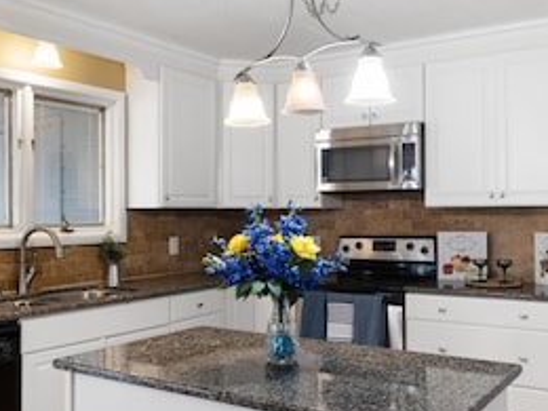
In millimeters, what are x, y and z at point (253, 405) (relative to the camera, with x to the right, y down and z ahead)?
(-45, 486, 1618)

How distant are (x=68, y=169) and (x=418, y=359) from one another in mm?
2747

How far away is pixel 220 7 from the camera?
11.1 ft

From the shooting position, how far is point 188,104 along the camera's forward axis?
4.39m

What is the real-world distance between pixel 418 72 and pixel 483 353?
1.71m

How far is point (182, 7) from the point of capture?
341 centimetres

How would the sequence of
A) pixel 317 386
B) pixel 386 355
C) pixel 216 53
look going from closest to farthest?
pixel 317 386 → pixel 386 355 → pixel 216 53

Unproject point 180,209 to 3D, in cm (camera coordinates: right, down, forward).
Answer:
(-64, 3, 468)

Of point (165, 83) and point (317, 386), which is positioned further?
point (165, 83)

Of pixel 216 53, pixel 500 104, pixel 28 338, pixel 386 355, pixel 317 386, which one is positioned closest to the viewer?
pixel 317 386

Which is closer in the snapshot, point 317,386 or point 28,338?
point 317,386

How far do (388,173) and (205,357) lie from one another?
2280mm

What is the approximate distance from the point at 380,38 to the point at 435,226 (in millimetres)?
1250

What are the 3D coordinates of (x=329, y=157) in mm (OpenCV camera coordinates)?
(374, -316, 4345)

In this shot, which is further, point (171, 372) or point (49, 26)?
point (49, 26)

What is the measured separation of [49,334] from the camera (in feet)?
10.3

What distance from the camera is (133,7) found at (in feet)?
11.3

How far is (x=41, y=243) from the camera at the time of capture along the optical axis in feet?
12.5

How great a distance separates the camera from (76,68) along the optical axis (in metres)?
4.04

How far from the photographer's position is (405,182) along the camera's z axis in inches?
157

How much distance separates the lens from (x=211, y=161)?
459cm

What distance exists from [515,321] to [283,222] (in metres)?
2.03

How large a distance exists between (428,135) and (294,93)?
6.92 ft
